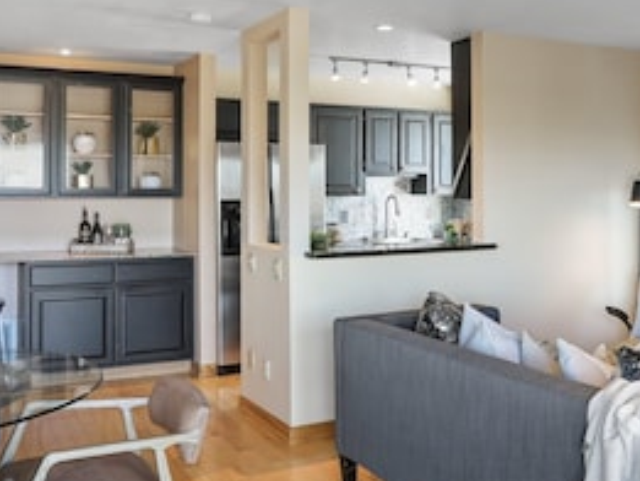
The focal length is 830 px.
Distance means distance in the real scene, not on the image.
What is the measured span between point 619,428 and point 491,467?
2.27ft

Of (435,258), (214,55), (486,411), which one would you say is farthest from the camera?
(214,55)

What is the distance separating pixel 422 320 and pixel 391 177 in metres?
4.19

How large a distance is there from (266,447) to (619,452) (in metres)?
2.66

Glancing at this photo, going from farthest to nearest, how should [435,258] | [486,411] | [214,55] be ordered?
[214,55] > [435,258] > [486,411]

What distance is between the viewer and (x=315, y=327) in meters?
4.71

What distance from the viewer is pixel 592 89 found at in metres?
5.78

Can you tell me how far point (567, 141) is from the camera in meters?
5.72

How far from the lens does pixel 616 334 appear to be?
19.5 feet

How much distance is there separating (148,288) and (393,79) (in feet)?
10.2

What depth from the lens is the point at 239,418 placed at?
17.0ft

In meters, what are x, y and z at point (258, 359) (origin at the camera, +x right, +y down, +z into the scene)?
(-0.35, 0.69, 5.15)

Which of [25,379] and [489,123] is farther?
[489,123]

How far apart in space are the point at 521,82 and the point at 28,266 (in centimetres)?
364

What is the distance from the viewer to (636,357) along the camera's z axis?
105 inches

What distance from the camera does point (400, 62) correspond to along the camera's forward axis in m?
6.59

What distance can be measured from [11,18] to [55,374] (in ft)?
8.64

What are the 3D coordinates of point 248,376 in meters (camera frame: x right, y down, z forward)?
(-0.42, 0.81, 5.30)

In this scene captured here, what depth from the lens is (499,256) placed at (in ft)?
17.8

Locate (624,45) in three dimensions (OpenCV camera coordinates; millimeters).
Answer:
(2190, -1398, 5719)

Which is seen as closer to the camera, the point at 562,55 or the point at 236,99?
the point at 562,55

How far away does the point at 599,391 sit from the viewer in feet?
8.26

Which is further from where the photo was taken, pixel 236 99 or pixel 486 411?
pixel 236 99
